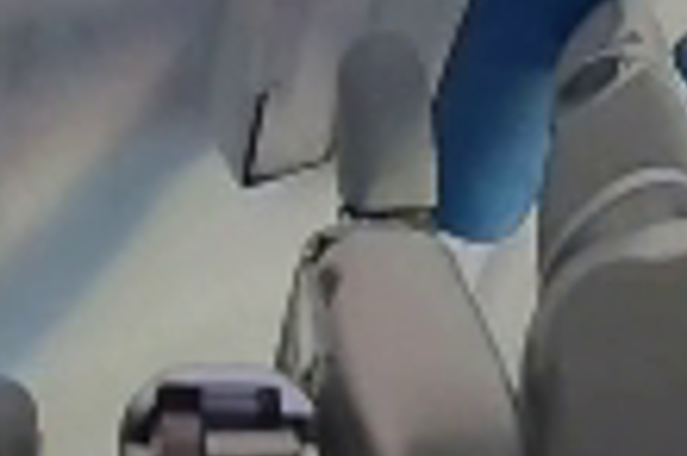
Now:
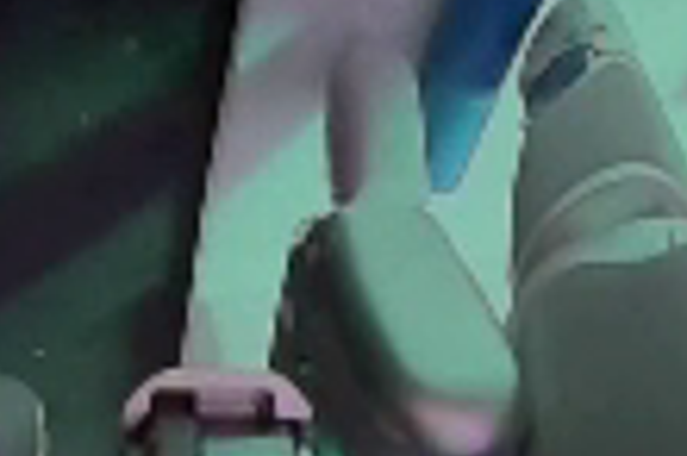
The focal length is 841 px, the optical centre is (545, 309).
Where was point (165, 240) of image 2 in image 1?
out of view
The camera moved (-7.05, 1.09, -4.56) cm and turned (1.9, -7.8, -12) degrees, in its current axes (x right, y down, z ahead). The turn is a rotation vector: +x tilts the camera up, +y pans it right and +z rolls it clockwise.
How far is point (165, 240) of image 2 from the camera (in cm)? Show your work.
In image 1: out of view, so can't triangulate
Estimated depth ≈ 14.7 cm
